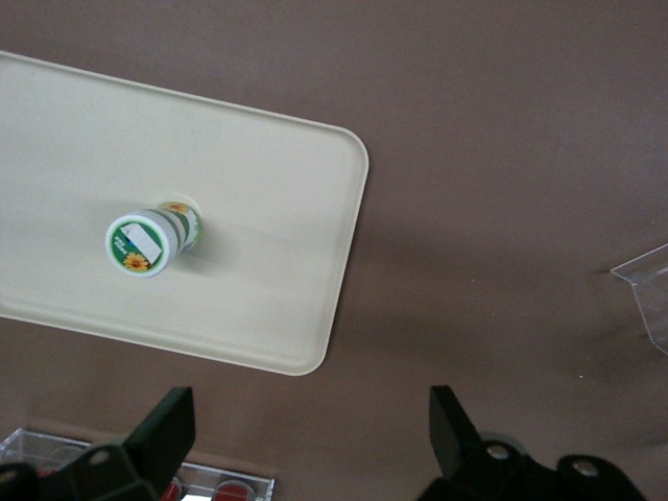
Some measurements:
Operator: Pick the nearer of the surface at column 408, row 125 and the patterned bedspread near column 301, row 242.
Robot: not in the image
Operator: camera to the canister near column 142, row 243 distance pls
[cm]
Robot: 33.0 centimetres
